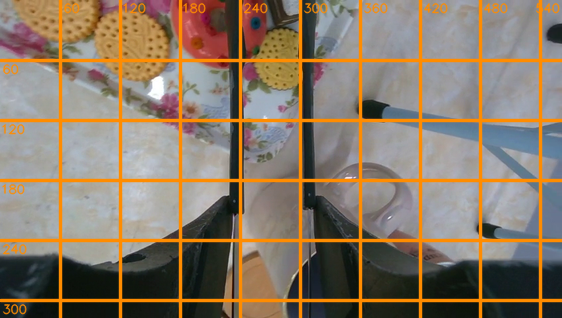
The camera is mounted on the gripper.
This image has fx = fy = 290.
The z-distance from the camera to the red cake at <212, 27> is 19.6 centimetres.
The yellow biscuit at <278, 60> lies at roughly 23.5 centimetres from the camera.
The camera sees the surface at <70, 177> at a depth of 22.5 centimetres.
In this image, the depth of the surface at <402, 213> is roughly 20.3 centimetres.
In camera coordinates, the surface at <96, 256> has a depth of 24.8 centimetres.
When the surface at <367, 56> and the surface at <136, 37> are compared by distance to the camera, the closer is the surface at <136, 37>.
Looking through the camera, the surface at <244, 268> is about 28.6 centimetres away.
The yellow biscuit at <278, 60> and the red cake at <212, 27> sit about 6.0 centimetres from each other.
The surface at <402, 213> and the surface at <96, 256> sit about 25.6 centimetres from each other.
